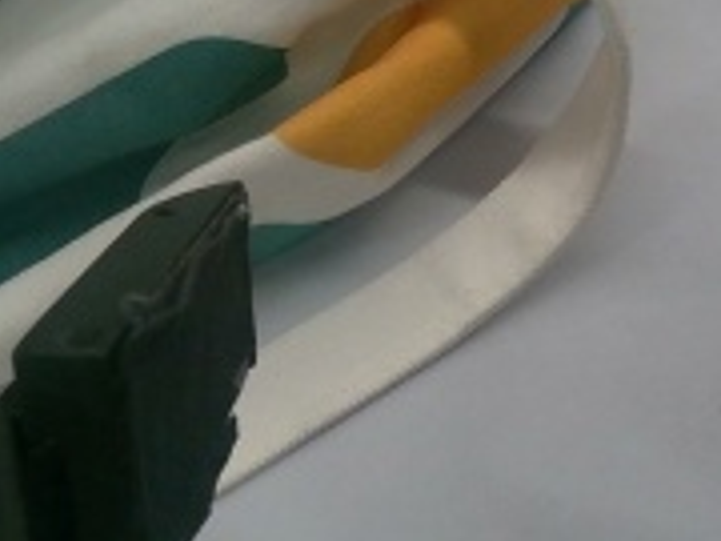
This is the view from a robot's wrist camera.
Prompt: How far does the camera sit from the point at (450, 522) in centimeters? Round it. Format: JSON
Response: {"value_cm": 17}

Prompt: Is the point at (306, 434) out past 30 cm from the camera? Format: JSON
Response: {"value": false}

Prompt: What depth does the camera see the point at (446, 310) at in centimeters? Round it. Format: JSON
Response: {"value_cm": 18}

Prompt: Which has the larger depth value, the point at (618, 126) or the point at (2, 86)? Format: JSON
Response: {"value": "point at (2, 86)"}

